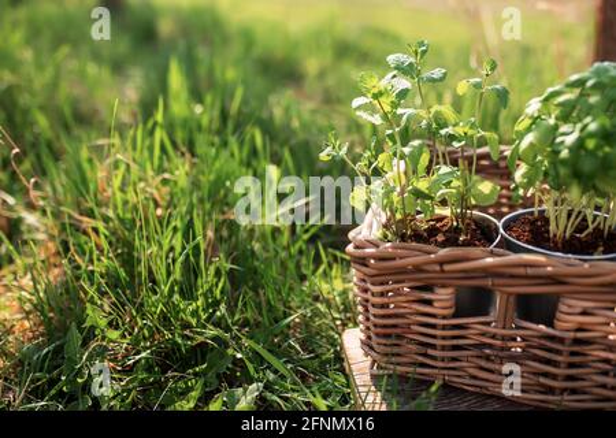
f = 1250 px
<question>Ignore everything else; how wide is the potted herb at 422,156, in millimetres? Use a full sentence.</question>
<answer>From the image, the width of the potted herb at 422,156 is estimated at 210 millimetres.</answer>
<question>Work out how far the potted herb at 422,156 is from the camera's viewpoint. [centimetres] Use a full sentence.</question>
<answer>From the lens, the potted herb at 422,156 is about 129.8 centimetres away.</answer>
